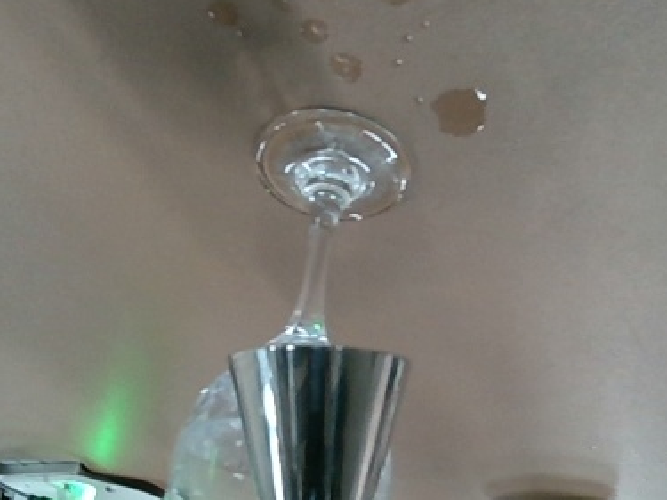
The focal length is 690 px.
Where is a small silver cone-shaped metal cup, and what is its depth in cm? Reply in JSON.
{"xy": [319, 403], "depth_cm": 13.7}
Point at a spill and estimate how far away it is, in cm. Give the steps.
Pixel: (461, 109)
Opposite edges: (436, 112), (484, 112)
Span in pixels = 484 - 436 = 48 px
Physical span ≈ 1.9 cm
Depth = focal length · physical span / span in pixels = 690 · 1.9 / 48 = 27.3 cm
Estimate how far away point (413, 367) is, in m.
0.48
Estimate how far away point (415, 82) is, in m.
0.26
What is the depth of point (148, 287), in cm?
42.4
